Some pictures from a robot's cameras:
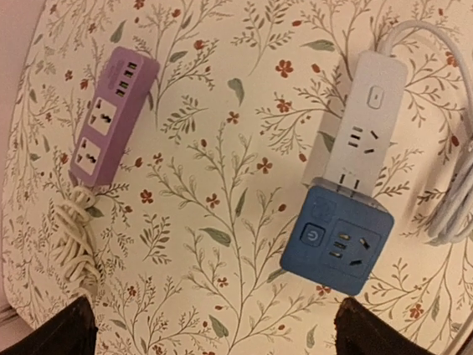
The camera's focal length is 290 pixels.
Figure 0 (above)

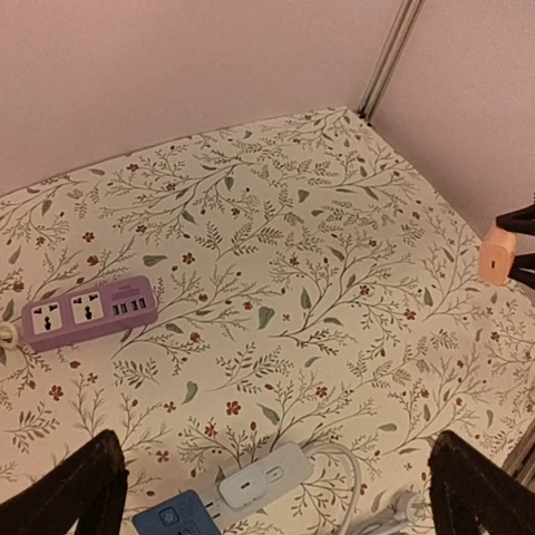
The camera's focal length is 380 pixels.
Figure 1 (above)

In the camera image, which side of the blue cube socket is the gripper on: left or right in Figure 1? right
